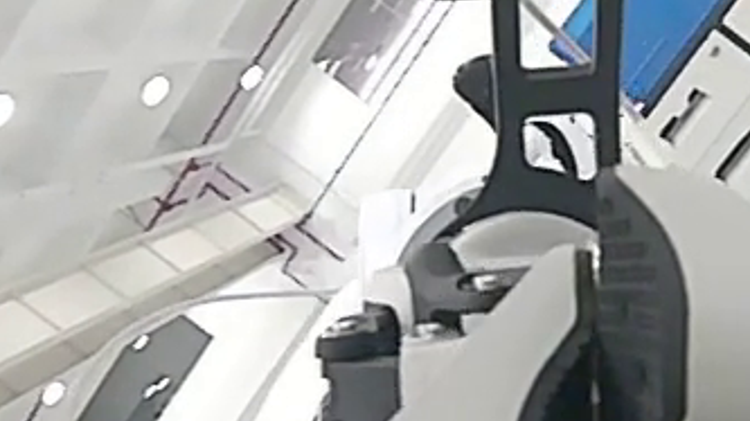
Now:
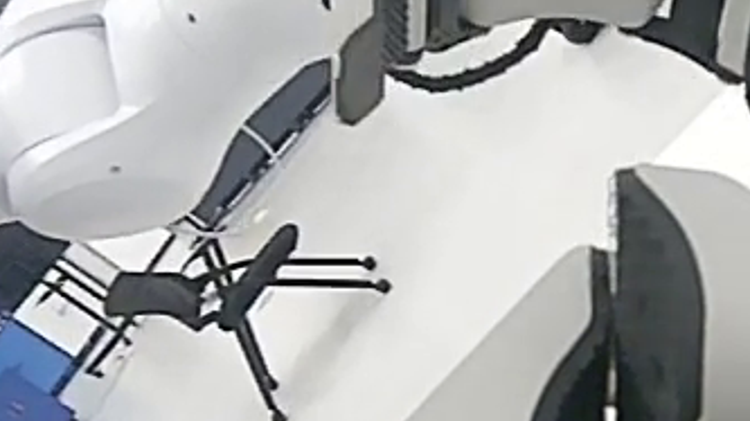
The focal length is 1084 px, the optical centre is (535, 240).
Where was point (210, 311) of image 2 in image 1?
out of view
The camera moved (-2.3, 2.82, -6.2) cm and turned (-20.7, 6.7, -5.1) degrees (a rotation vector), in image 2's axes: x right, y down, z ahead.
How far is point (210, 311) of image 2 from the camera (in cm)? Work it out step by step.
Same point in image 1: out of view, so can't triangulate
Depth ≈ 373.3 cm
